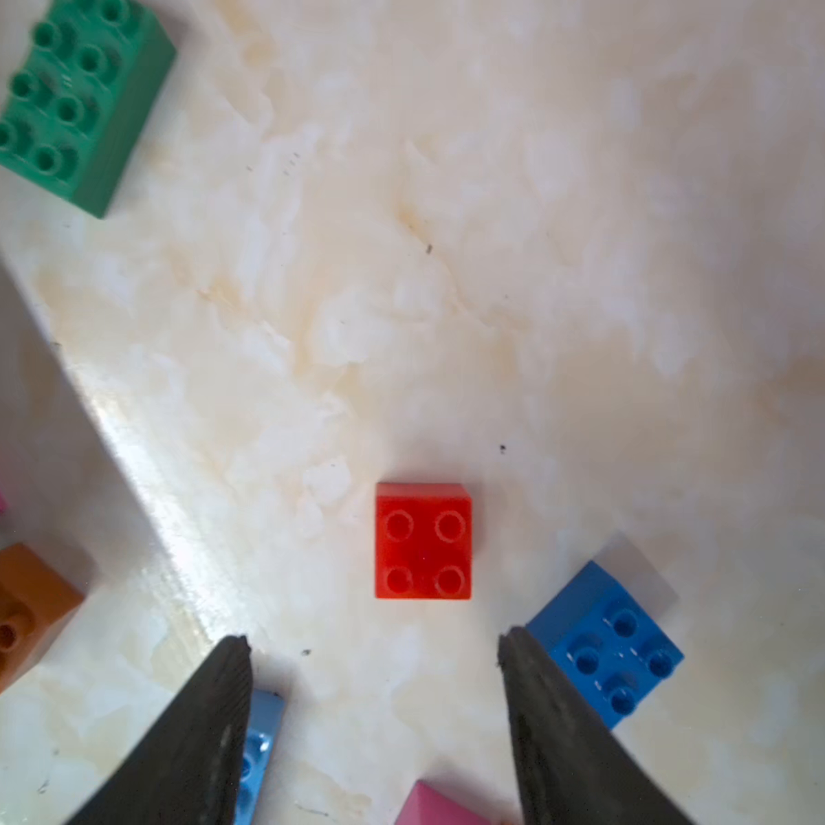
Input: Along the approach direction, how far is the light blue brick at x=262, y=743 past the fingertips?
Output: approx. 2.7 cm
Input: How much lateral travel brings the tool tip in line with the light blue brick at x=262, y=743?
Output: left 3.9 cm
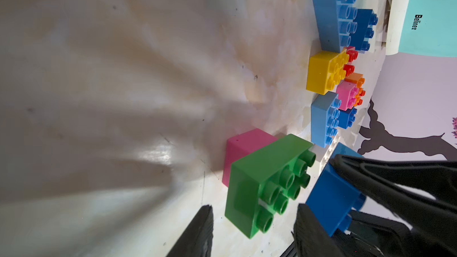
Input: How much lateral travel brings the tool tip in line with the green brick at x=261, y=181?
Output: right 0.4 cm
